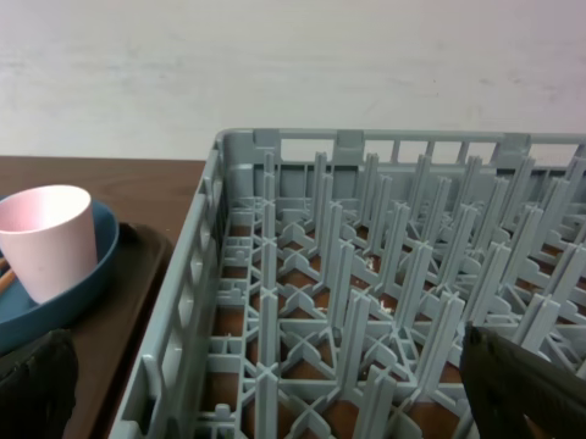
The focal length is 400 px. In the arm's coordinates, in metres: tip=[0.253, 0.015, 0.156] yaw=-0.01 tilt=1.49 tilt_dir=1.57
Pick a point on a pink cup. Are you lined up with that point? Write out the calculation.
Pink cup: pixel (56, 245)
Spot straight below the gripper: below the image
Error right in the image: about -0.154 m
Error up in the image: about 0.176 m
Image right, in the arm's axes = (cos(yaw), sin(yaw)) = (cos(-0.01), sin(-0.01)) = (1.000, -0.010)
Image up, in the arm's axes = (-sin(yaw), cos(yaw)) = (0.010, 1.000)
Move = error right * image right + error up * image up = -0.154 * (1.000, -0.010) + 0.176 * (0.010, 1.000) = (-0.152, 0.178) m
Target = tip + move = (0.253, 0.015) + (-0.152, 0.178) = (0.101, 0.193) m
Distance to move = sqrt((-0.152)^2 + 0.178^2) = 0.234 m
Lined up (within 0.02 m)? 0.234 >= 0.02, so no
